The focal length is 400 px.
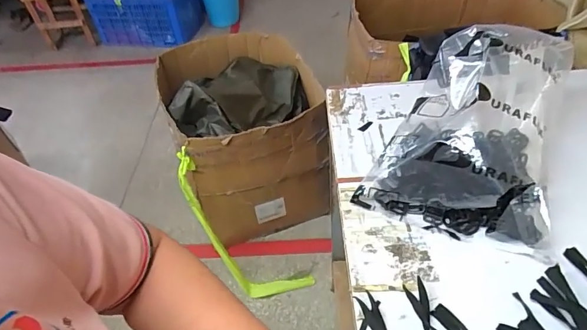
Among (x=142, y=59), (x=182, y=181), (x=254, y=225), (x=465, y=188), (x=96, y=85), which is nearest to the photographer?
(x=465, y=188)

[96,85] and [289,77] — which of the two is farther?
[96,85]

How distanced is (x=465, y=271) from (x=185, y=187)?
78.5 cm

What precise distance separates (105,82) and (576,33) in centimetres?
195.5

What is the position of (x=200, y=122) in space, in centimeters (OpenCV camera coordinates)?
(-27.1, -12.4, 117.0)

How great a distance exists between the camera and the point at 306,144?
1.19 metres

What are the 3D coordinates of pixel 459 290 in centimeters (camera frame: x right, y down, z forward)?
(20.6, 15.6, 49.9)

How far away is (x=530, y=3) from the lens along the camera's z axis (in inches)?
58.55

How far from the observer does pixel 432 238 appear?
55.6 cm

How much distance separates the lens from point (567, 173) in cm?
60.5

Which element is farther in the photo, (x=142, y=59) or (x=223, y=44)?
(x=142, y=59)

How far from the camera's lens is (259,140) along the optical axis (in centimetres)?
111.4

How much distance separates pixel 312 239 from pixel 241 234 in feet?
0.83

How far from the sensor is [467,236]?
550 mm

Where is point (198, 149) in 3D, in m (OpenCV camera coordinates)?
(-0.256, -0.042, 1.092)

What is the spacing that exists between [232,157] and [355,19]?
0.60 meters

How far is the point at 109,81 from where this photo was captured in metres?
2.04

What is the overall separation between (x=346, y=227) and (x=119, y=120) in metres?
1.56

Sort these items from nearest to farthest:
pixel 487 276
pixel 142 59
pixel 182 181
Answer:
pixel 487 276, pixel 182 181, pixel 142 59

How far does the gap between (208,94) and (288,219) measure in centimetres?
53.8

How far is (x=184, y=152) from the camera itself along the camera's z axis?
110.3cm

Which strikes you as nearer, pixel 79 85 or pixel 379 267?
pixel 379 267

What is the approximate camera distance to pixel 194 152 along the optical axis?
3.620 feet
